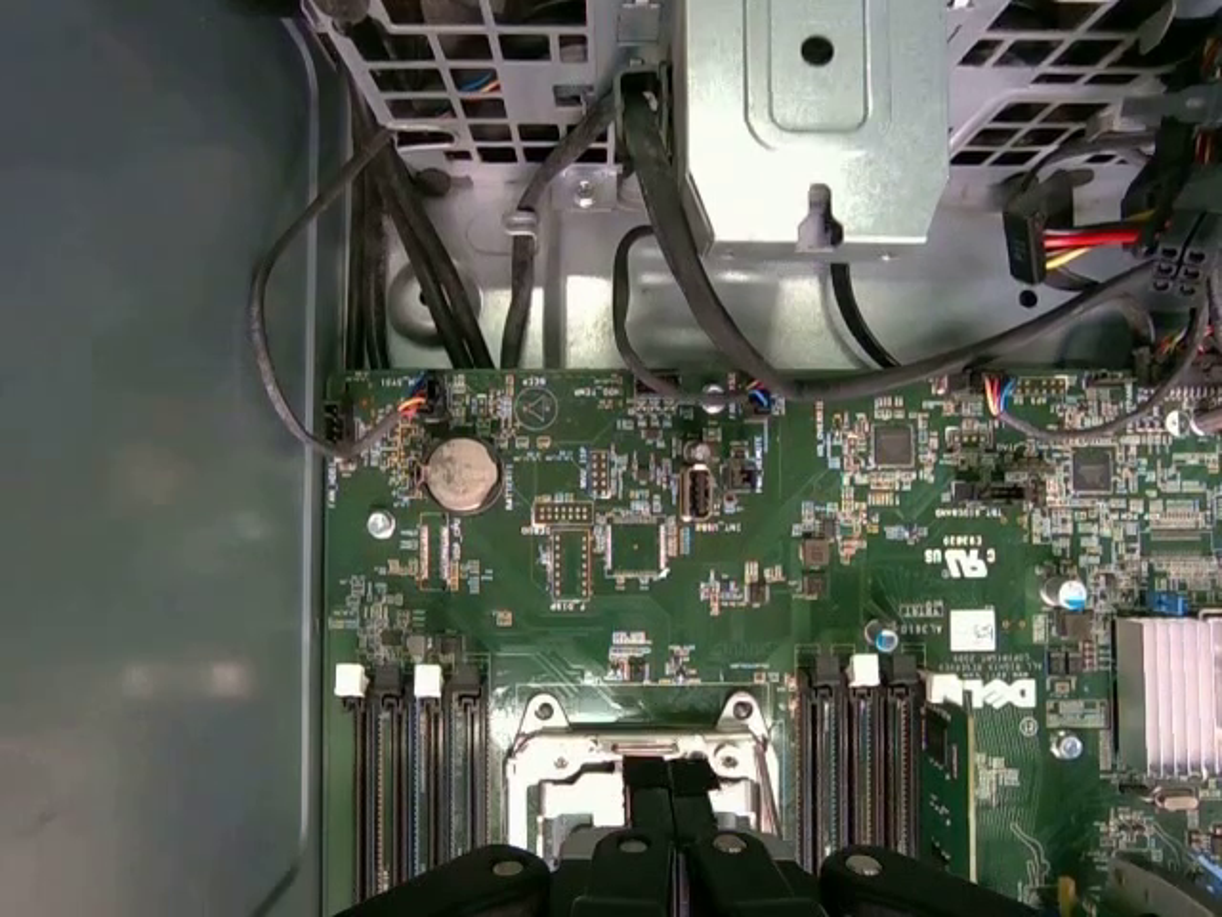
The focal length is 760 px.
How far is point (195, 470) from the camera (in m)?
0.152
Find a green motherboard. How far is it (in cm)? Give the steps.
Position in the image: (860, 602)
Opposite edges: (325, 641), (1115, 643)
Apparent size = sqrt((1115 - 325)^2 + (643 - 641)^2) = 790 px
Real size ≈ 22.6 cm
Distance = focal length * real size / apparent size = 760 * 22.6 / 790 = 21.7 cm
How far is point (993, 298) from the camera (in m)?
0.232
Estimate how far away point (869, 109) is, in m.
0.136
